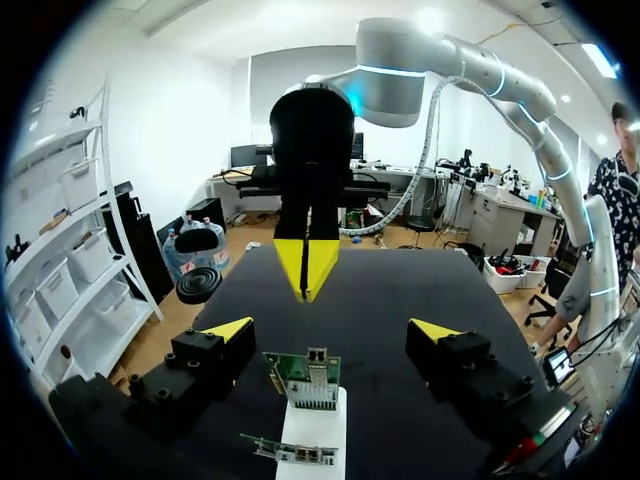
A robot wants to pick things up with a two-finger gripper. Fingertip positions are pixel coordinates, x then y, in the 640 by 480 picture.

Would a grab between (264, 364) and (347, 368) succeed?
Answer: Yes

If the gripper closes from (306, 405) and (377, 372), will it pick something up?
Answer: No

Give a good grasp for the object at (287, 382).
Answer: [[259, 379], [350, 362]]

